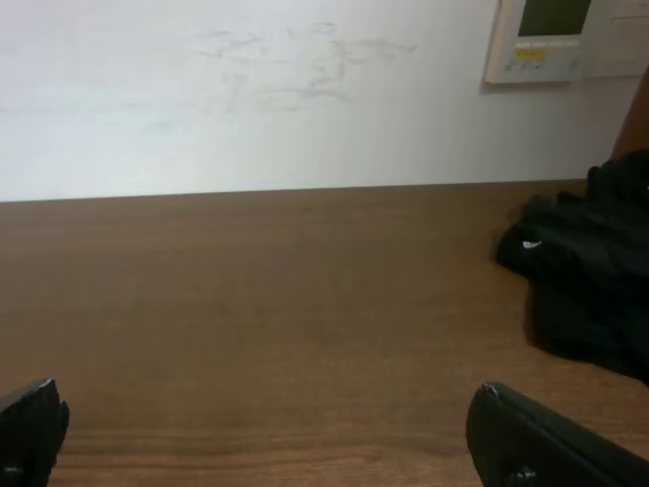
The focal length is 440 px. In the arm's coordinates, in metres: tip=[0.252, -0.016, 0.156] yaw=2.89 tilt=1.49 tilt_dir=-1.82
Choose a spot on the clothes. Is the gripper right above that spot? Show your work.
Clothes: at (613, 257)
Where the gripper would land: below the picture
Error right in the picture: about 0.310 m
Error up in the picture: about 0.275 m
Picture right, in the arm's axes = (cos(yaw), sin(yaw)) = (cos(2.89), sin(2.89)) = (-0.969, 0.249)
Picture up, in the arm's axes = (-sin(yaw), cos(yaw)) = (-0.249, -0.969)
Move = error right * picture right + error up * picture up = 0.310 * (-0.969, 0.249) + 0.275 * (-0.249, -0.969) = (-0.369, -0.189) m
Goal = tip + move = (0.252, -0.016) + (-0.369, -0.189) = (-0.117, -0.205) m
Distance to move = sqrt((-0.369)^2 + (-0.189)^2) = 0.415 m
Lined up (within 0.02 m)? 0.415 >= 0.02, so no
